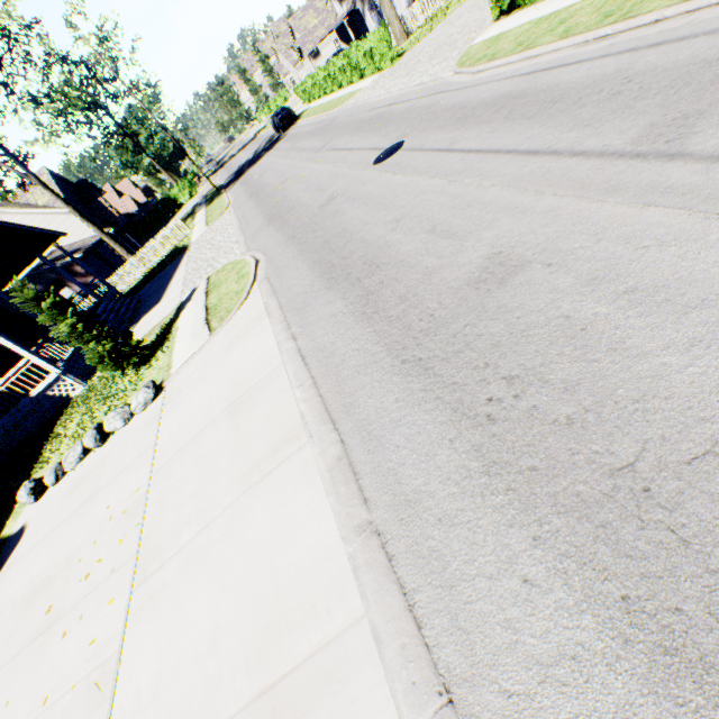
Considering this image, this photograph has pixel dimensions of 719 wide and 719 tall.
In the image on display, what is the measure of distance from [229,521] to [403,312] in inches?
144

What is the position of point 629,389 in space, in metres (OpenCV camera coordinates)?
(2.19, 0.24, 2.91)

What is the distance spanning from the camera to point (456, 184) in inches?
273

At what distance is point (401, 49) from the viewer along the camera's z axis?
2297 centimetres

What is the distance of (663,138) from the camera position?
178 inches

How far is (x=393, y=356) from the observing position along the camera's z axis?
4.82 metres

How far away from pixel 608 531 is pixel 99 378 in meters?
16.3

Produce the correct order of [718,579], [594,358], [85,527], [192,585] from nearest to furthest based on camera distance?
1. [718,579]
2. [594,358]
3. [192,585]
4. [85,527]

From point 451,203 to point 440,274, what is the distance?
6.69ft

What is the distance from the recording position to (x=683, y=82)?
500 cm

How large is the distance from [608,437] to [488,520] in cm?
113

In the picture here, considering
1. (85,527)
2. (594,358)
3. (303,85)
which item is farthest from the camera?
(303,85)

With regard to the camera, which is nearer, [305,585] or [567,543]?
[567,543]

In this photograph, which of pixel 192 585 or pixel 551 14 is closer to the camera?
pixel 192 585

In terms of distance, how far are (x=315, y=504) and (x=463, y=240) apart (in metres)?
4.37

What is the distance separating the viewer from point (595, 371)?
3156mm

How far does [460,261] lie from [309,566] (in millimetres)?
4395

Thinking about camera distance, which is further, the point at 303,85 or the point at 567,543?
the point at 303,85

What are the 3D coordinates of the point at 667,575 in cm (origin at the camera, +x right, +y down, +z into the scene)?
(184, 129, 215)

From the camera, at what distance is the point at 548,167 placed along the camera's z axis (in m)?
5.54

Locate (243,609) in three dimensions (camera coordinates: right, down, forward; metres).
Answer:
(-1.17, 2.51, 3.61)

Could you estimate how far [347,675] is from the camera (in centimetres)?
276

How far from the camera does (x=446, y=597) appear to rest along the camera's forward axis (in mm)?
2723
